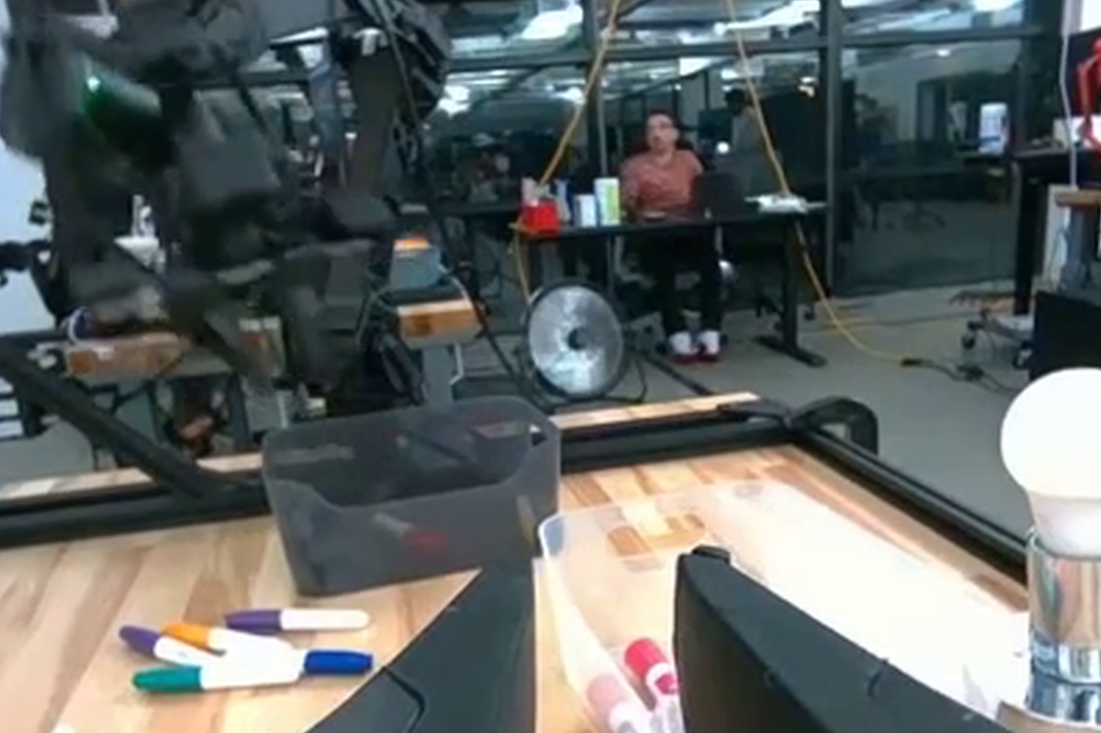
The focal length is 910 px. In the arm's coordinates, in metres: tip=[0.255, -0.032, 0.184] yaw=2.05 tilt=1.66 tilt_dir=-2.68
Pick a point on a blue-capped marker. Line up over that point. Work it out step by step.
Blue-capped marker: pixel (288, 664)
Where the gripper would land: below the picture
Offset right in the picture ~ -0.163 m
Offset up in the picture ~ 0.339 m
Picture right, in the arm's axes = (cos(yaw), sin(yaw)) = (cos(2.05), sin(2.05)) = (-0.461, 0.887)
Picture up, in the arm's axes = (-sin(yaw), cos(yaw)) = (-0.887, -0.461)
Move = offset right * picture right + offset up * picture up = -0.163 * (-0.461, 0.887) + 0.339 * (-0.887, -0.461) = (-0.226, -0.301) m
New position = tip + move = (0.255, -0.032) + (-0.226, -0.301) = (0.029, -0.333) m
Length of the move = sqrt((-0.226)**2 + (-0.301)**2) = 0.376 m
Lined up to begin with (within 0.02 m)? 0.376 >= 0.02, so no
